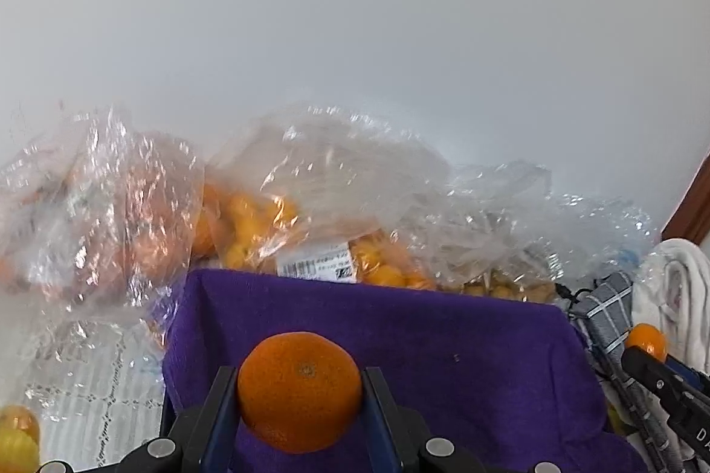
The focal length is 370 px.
How far away does the small orange located at <300, 385> sit from the point where this was shot? [cm] Digits only.
10.2
How wide does the hand have to open to take the small orange located at <300, 385>? [cm] Digits only.
3.7
